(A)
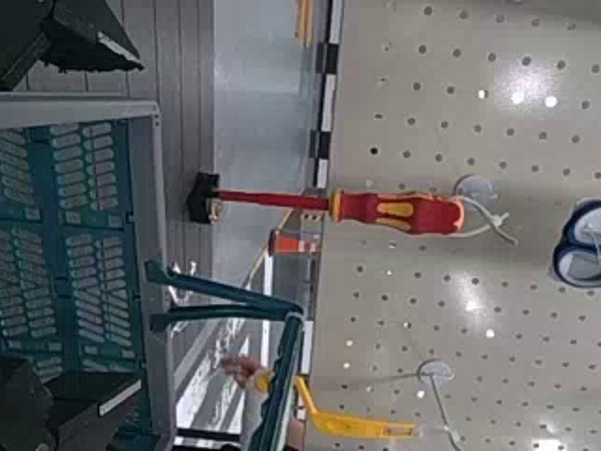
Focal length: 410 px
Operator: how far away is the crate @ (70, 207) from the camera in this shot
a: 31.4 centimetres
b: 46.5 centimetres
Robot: a
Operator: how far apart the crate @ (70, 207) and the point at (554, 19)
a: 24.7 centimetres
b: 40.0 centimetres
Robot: b
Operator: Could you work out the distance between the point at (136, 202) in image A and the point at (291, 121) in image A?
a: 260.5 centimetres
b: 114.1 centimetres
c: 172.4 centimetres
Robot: c
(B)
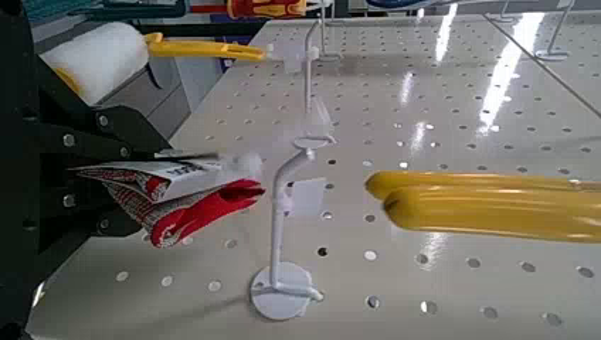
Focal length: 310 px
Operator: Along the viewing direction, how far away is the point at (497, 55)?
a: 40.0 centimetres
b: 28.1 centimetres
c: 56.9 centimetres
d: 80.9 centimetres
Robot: a
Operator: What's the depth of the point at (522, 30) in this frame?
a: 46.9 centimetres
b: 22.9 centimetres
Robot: a
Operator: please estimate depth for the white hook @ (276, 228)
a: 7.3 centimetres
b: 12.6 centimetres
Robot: b
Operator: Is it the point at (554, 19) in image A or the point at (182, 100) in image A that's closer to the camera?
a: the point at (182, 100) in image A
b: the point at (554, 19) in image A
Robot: b
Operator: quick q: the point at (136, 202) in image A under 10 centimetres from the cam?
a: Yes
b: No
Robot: b
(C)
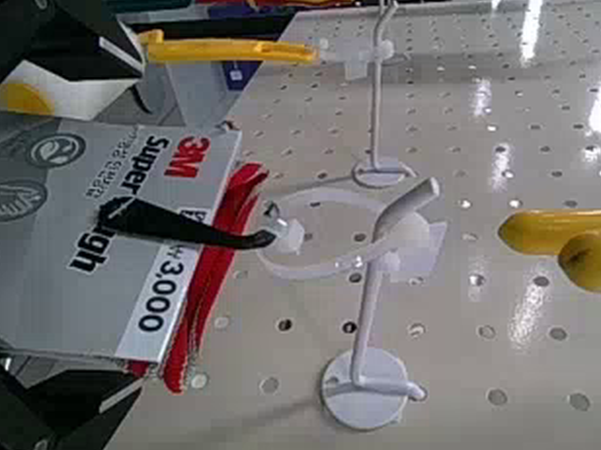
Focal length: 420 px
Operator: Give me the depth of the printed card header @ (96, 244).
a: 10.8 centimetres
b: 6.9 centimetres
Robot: a
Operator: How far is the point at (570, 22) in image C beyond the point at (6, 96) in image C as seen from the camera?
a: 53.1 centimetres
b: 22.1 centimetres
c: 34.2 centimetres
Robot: b
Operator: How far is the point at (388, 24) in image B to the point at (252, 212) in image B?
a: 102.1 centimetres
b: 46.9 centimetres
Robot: b
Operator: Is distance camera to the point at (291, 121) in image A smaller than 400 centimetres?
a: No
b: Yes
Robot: b
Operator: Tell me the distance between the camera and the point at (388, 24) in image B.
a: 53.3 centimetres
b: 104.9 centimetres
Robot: a
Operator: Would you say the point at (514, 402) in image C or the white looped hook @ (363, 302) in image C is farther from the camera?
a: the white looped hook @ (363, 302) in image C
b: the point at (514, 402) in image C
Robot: b
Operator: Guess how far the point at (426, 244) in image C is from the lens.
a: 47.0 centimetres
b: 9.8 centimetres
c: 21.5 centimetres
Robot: b
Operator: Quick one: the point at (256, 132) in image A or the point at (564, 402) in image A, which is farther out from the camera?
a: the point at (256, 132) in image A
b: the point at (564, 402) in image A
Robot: a
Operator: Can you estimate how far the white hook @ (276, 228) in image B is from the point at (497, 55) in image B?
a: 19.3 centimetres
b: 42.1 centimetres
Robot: b
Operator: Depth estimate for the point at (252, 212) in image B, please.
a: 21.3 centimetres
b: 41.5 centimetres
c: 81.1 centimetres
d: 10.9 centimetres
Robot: a
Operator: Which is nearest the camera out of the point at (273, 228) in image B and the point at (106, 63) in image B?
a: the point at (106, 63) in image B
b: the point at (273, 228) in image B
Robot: b
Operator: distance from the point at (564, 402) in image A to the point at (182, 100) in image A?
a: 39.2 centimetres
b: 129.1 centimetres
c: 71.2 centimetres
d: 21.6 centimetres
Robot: c
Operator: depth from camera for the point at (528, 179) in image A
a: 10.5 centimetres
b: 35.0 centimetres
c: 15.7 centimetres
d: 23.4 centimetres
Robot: b
